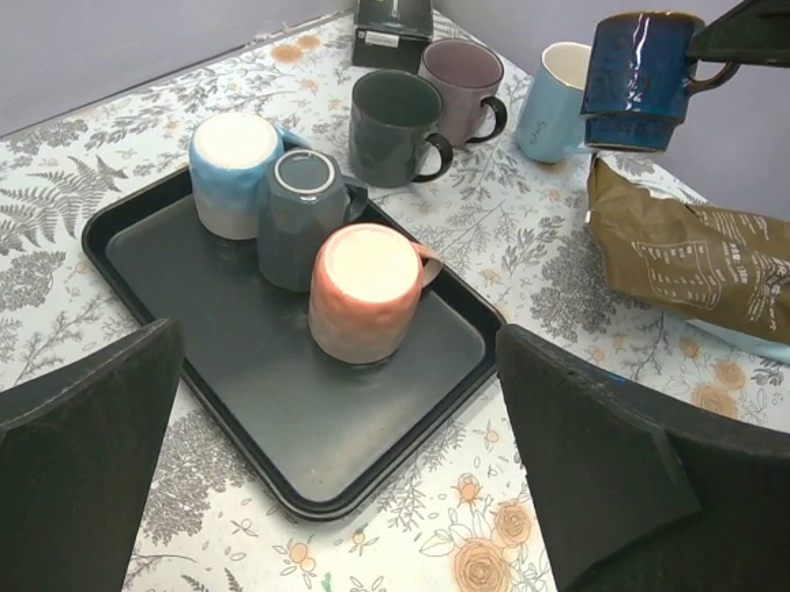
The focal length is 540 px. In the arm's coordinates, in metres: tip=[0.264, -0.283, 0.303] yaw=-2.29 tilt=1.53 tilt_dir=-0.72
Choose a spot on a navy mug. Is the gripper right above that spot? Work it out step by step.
Navy mug: pixel (640, 87)
Spot straight below the gripper: (293, 538)
Offset right in the image ≈ 0.189 m
Offset up in the image ≈ 0.214 m
Image right, in the arm's axes = (cos(yaw), sin(yaw)) = (cos(-2.29), sin(-2.29)) = (-0.659, -0.752)
Image up, in the arm's axes = (-sin(yaw), cos(yaw)) = (0.752, -0.659)
Move = offset right × image right + offset up × image up = 0.189 × (-0.659, -0.752) + 0.214 × (0.752, -0.659) = (0.036, -0.283) m
Goal = tip + move = (0.264, -0.283) + (0.036, -0.283) = (0.300, -0.566) m
Distance to move = √(0.036² + (-0.283)²) = 0.285 m
Lined up (within 0.02 m)? 0.285 ≥ 0.02, so no
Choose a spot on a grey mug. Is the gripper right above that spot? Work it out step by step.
Grey mug: pixel (307, 200)
Spot straight below the gripper: (293, 538)
Offset right in the image ≈ -0.009 m (as if seen from straight overhead; perspective puts the point's pixel right of the landing spot)
Offset up in the image ≈ 0.209 m
Image right, in the arm's axes = (cos(yaw), sin(yaw)) = (cos(-2.29), sin(-2.29)) = (-0.659, -0.752)
Image up, in the arm's axes = (-sin(yaw), cos(yaw)) = (0.752, -0.659)
Move = offset right × image right + offset up × image up = -0.009 × (-0.659, -0.752) + 0.209 × (0.752, -0.659) = (0.163, -0.131) m
Goal = tip + move = (0.264, -0.283) + (0.163, -0.131) = (0.427, -0.414) m
Distance to move = √(0.163² + (-0.131)²) = 0.209 m
Lined up (within 0.02 m)? 0.209 ≥ 0.02, so no
